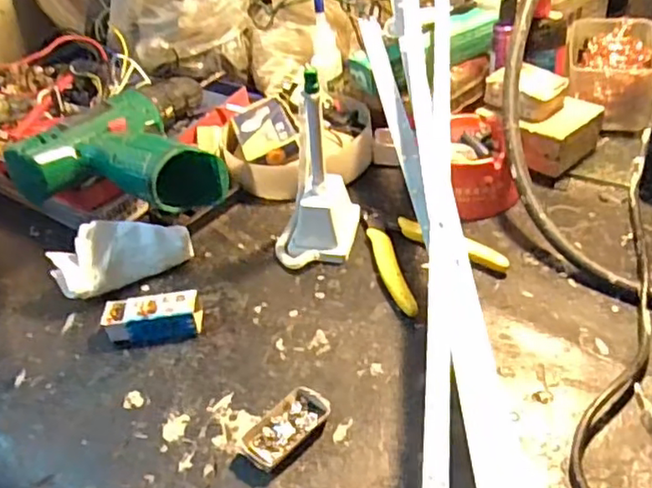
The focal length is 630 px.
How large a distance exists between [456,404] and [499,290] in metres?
0.140

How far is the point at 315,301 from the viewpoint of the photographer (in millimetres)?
430

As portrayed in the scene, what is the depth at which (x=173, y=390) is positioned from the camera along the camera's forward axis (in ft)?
1.255

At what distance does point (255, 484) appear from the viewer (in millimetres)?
328

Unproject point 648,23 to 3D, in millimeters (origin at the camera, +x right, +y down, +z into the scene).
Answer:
(299, -205, 578)

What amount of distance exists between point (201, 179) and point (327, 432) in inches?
7.64

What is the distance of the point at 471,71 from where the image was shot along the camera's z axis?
56.2cm

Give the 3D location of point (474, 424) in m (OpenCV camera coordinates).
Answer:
(0.071, 0.087, 0.300)

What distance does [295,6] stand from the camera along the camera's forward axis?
0.593m

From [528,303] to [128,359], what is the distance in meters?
0.263

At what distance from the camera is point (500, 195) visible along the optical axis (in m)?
0.481

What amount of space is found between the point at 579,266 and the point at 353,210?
0.544 feet

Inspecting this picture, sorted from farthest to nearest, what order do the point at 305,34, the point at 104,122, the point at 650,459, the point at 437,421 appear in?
the point at 305,34 > the point at 104,122 > the point at 650,459 > the point at 437,421

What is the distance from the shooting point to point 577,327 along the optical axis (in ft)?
1.281

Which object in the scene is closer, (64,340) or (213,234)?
(64,340)

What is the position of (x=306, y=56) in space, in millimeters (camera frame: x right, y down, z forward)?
(-19, -183, 613)

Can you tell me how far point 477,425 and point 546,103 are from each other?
30.2 cm

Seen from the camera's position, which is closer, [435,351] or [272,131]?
[435,351]

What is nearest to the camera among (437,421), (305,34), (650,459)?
(437,421)

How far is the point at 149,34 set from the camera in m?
0.601

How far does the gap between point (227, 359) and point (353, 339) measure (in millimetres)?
81

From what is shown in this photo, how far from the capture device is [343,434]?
1.132ft

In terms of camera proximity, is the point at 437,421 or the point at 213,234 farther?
the point at 213,234
